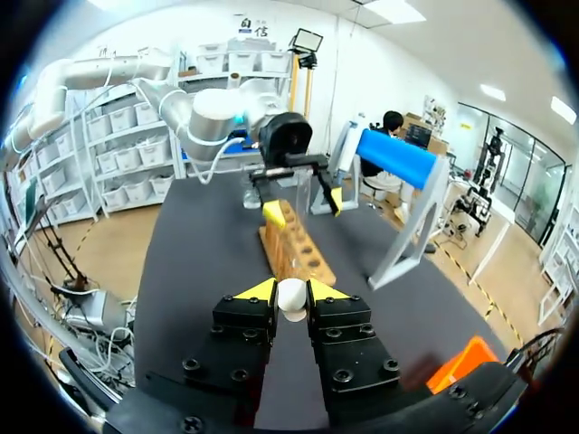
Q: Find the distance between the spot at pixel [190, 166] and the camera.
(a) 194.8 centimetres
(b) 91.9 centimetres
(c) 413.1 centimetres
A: a
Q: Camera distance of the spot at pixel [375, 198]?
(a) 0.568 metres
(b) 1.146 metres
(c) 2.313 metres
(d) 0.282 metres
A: c
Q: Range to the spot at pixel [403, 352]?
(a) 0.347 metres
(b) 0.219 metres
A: b
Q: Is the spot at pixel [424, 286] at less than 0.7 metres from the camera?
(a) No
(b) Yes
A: b
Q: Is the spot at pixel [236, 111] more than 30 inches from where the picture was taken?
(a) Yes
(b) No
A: b
